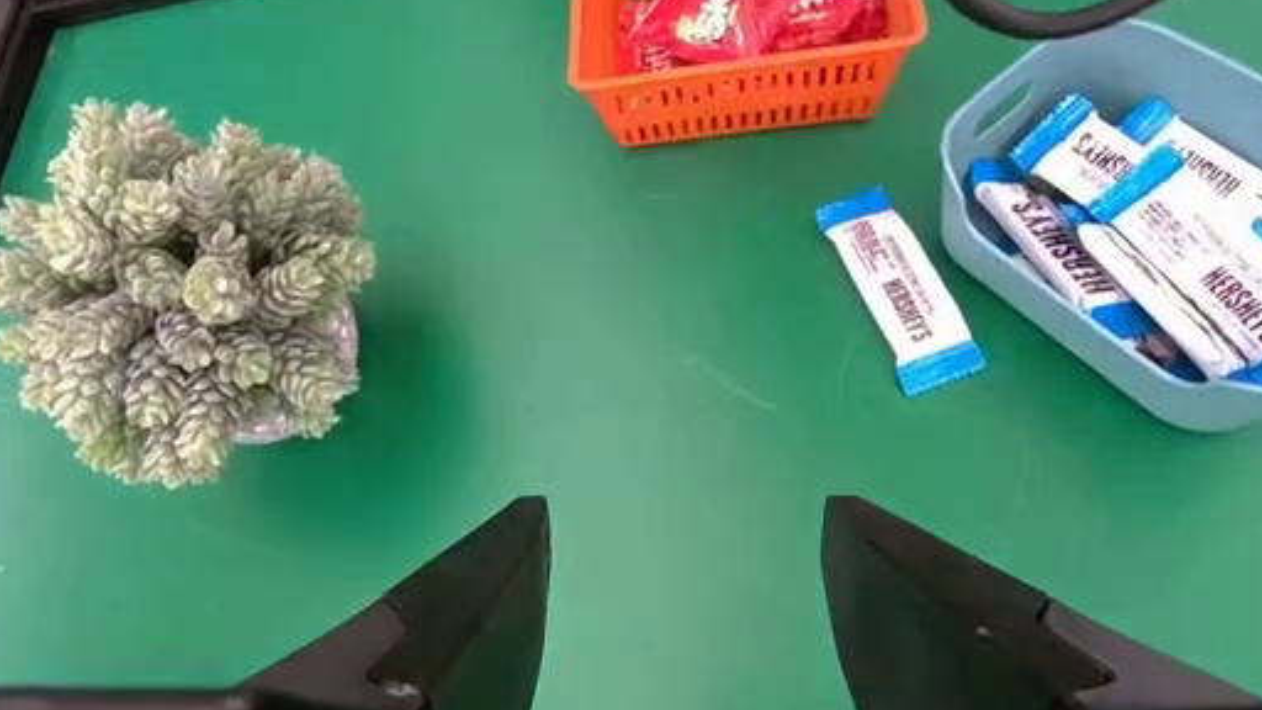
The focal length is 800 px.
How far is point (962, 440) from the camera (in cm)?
31.3
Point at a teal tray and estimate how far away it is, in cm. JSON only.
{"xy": [1043, 297], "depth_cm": 29.9}
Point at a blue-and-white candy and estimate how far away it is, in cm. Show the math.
Position in the image: (898, 289)
Edges: (865, 307), (935, 271)
Size in pixels = √((935 - 865)² + (307 - 271)²) = 79 px
True size ≈ 3.3 cm
Depth = focal length · true size / size in pixels = 800 · 3.3 / 79 = 33.4 cm
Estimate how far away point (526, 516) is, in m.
0.097
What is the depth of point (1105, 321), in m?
0.297
